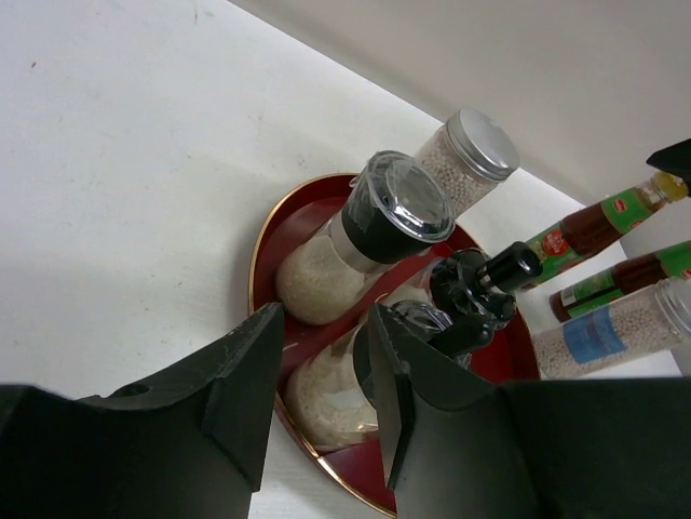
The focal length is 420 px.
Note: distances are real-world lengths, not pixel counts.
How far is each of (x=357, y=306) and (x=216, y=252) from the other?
4.83 inches

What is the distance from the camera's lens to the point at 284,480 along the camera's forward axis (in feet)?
0.85

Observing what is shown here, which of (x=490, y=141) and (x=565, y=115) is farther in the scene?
(x=565, y=115)

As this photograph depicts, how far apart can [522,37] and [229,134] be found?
1.385 feet

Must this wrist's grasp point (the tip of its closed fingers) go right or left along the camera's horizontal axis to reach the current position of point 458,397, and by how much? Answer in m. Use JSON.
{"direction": "right", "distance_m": 0.025}

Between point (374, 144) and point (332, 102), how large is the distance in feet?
0.23

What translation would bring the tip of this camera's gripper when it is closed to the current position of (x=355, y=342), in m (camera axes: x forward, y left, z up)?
(0.074, -0.014, -0.024)

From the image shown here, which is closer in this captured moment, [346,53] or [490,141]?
[490,141]

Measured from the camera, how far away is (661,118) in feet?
2.13

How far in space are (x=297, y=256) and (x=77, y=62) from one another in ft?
0.77

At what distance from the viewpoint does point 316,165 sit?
420 mm

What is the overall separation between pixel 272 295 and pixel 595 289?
0.39 metres

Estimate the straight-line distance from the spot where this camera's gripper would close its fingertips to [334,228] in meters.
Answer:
0.12

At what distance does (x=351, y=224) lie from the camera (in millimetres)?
245

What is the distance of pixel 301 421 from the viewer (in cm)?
26.5

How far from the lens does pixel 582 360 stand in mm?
425

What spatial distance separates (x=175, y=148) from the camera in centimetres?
33.8

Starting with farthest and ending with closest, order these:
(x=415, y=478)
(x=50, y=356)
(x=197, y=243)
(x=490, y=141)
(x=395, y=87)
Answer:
(x=395, y=87), (x=197, y=243), (x=490, y=141), (x=50, y=356), (x=415, y=478)

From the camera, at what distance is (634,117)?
0.65 m

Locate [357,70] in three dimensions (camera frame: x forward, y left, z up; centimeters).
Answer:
(57.4, -2.8, 26.6)

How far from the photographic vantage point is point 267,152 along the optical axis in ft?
1.28

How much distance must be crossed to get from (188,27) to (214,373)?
442mm

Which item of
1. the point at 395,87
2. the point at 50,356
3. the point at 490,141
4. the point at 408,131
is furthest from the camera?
the point at 395,87

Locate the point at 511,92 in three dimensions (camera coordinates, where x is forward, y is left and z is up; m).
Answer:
(0.620, -0.258, 0.257)

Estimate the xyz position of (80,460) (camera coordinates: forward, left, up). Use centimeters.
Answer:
(4.1, 2.5, -1.9)

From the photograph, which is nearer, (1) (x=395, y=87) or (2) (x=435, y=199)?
(2) (x=435, y=199)

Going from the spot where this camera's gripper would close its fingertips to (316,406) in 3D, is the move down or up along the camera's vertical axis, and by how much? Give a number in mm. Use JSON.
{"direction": "down", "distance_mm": 69}
